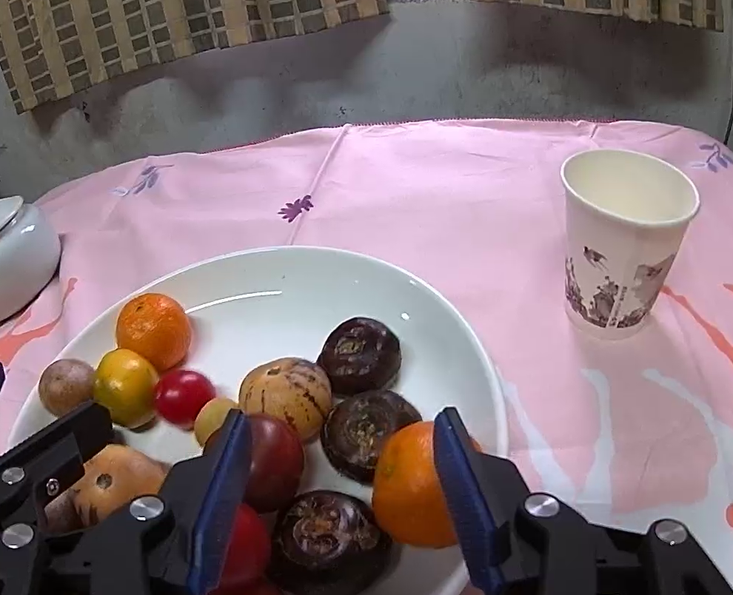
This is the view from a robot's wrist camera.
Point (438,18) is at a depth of 0.717 m.
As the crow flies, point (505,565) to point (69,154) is 1.291 m.
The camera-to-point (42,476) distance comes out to 0.092 m.
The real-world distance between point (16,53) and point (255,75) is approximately 0.626 m.
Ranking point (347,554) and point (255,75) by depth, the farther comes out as point (255,75).
